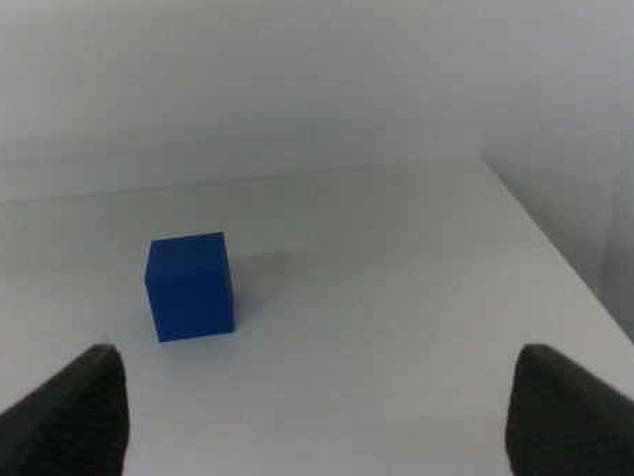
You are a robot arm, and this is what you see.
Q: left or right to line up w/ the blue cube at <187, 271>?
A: left
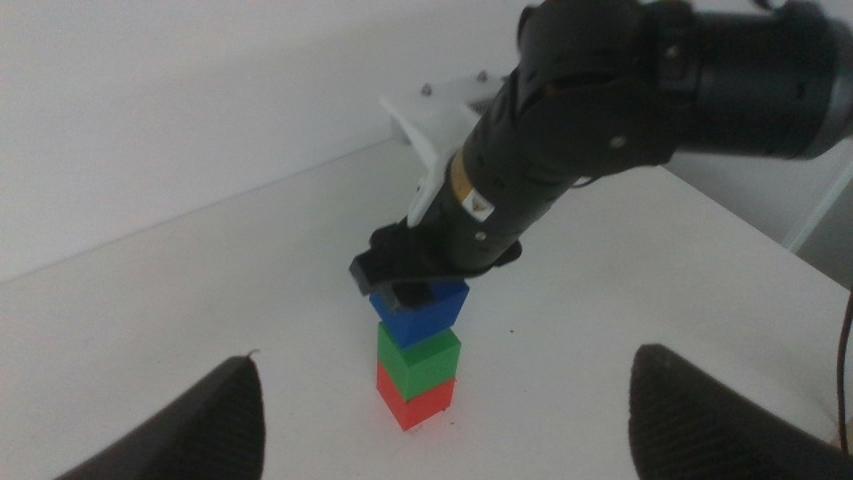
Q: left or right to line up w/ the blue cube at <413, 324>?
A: left
